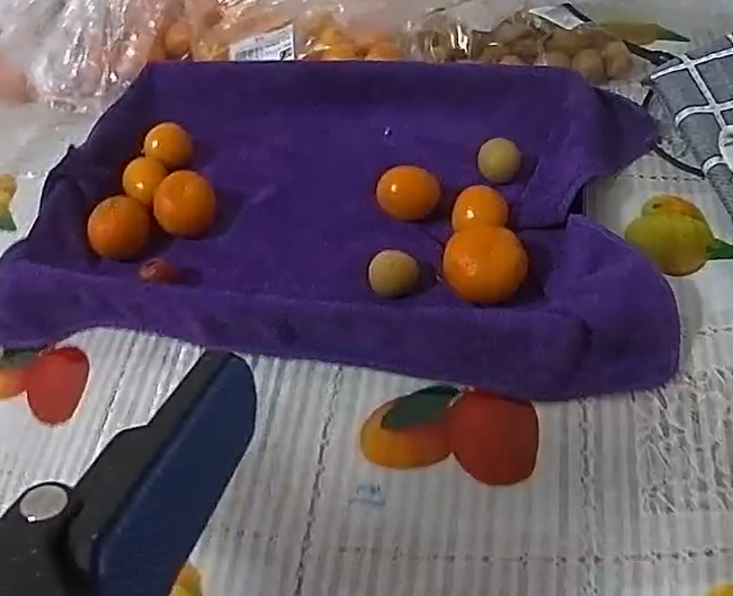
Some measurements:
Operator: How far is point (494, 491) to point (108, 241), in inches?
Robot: 10.3 in or so.
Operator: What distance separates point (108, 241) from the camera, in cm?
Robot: Roughly 40.3 cm.
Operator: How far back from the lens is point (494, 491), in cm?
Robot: About 30.1 cm.
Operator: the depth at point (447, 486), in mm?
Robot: Somewhere near 307 mm.
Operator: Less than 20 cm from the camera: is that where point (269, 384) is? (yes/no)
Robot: No.
